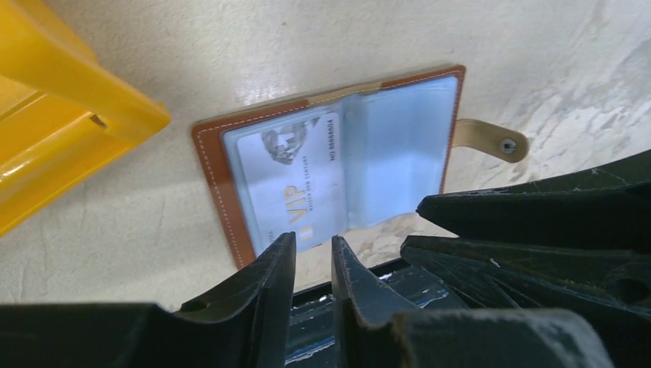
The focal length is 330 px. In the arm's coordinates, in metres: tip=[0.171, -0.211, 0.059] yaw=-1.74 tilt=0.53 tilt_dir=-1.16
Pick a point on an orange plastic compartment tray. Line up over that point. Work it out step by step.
Orange plastic compartment tray: at (46, 155)
Going straight down, the gripper lands at: (280, 192)
Gap right in the picture ~ -0.081 m
Gap up in the picture ~ 0.056 m
Picture right, in the arm's axes = (cos(yaw), sin(yaw)) = (cos(-1.74), sin(-1.74)) = (-0.168, -0.986)
Picture up, in the arm's axes = (-sin(yaw), cos(yaw)) = (0.986, -0.168)
Move = gap right * picture right + gap up * picture up = -0.081 * (-0.168, -0.986) + 0.056 * (0.986, -0.168) = (0.069, 0.070) m
New position = tip + move = (0.171, -0.211) + (0.069, 0.070) = (0.240, -0.141) m
Distance to move = sqrt(0.069**2 + 0.070**2) = 0.098 m
Already lined up (within 0.02 m)? 0.098 >= 0.02, so no
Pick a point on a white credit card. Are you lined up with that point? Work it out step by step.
White credit card: at (290, 155)
Going straight down, the gripper lands at: (280, 192)
Gap right in the picture ~ 0.006 m
Gap up in the picture ~ 0.021 m
Picture right, in the arm's axes = (cos(yaw), sin(yaw)) = (cos(-1.74), sin(-1.74)) = (-0.168, -0.986)
Picture up, in the arm's axes = (-sin(yaw), cos(yaw)) = (0.986, -0.168)
Move = gap right * picture right + gap up * picture up = 0.006 * (-0.168, -0.986) + 0.021 * (0.986, -0.168) = (0.020, -0.009) m
New position = tip + move = (0.171, -0.211) + (0.020, -0.009) = (0.191, -0.220) m
Distance to move = sqrt(0.020**2 + (-0.009)**2) = 0.022 m
Lined up (within 0.02 m)? 0.022 >= 0.02, so no
